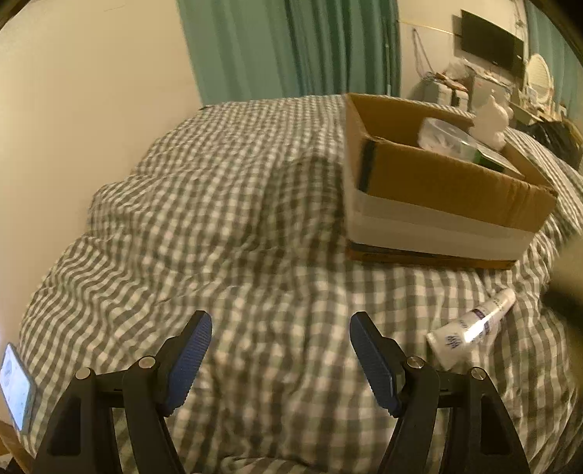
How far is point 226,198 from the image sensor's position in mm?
297

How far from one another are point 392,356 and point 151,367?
0.281 ft

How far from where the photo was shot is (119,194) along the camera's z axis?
0.292 meters

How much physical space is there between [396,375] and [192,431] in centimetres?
18.9

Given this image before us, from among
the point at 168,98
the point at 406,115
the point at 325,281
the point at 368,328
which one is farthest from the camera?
the point at 168,98

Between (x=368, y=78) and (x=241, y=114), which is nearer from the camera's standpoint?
(x=241, y=114)

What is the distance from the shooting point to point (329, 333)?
0.547 feet

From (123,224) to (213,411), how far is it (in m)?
0.258

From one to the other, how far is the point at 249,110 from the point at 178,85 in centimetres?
22.2

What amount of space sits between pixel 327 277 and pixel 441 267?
11.1 cm

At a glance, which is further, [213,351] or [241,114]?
[241,114]

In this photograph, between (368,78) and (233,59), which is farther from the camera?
(368,78)

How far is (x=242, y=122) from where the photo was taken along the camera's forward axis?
1.581 feet

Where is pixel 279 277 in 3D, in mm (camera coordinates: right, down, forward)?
(-11, 40, 233)

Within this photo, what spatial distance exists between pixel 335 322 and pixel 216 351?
4.07 inches

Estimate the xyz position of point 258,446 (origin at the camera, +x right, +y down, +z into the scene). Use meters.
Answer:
(-0.025, 0.168, 0.136)

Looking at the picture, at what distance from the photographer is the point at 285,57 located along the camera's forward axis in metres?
1.448

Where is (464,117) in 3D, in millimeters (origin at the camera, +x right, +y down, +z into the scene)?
(247, -173, 243)

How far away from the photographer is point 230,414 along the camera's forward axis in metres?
0.157

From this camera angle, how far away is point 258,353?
0.177m

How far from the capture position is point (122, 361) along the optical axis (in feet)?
0.556

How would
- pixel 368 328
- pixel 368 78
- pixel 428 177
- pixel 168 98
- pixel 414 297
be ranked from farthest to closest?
pixel 368 78 > pixel 168 98 > pixel 414 297 > pixel 428 177 > pixel 368 328

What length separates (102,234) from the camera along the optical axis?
274mm
